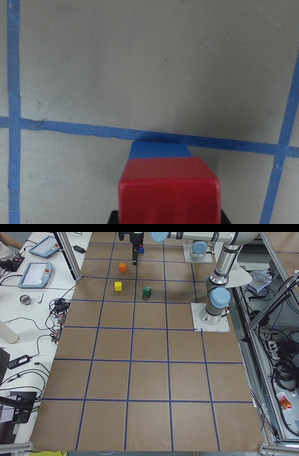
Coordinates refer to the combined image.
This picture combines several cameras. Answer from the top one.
Q: Tell me how far the end effector's fingertips are from the red block at [168, 207]. I need it in millimeters.
A: 33
